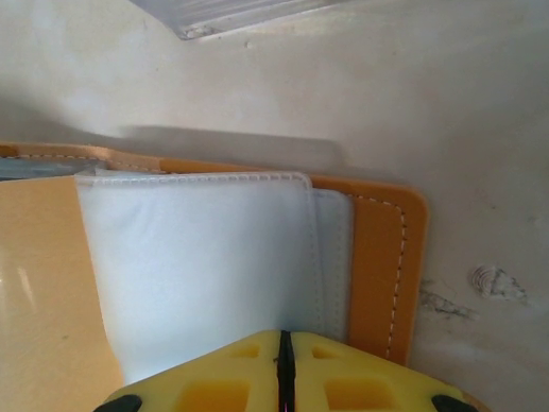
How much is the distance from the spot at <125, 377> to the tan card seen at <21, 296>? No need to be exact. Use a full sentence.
The vector from the spot at <125, 377> to the tan card seen at <21, 296> has a length of 3 centimeters.

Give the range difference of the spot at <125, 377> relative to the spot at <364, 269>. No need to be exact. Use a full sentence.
The range offset of the spot at <125, 377> beyond the spot at <364, 269> is 3 centimeters.

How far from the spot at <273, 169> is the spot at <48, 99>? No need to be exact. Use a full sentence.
A straight line from the spot at <48, 99> to the spot at <273, 169> would be 7 centimeters long.

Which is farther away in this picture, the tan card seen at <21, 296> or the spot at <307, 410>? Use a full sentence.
As for the tan card seen at <21, 296> and the spot at <307, 410>, the farther away is the tan card seen at <21, 296>.

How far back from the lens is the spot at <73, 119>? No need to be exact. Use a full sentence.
The spot at <73, 119> lies at roughly 11 centimeters from the camera.

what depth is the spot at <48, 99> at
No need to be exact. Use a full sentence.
The range from the camera to the spot at <48, 99> is 11 centimeters.

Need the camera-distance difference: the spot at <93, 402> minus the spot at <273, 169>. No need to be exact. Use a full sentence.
From the camera, the spot at <93, 402> is more distant than the spot at <273, 169> by 2 centimeters.

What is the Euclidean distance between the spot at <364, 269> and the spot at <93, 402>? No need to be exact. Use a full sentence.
The spot at <93, 402> lies at a distance from the spot at <364, 269> of about 8 centimeters.

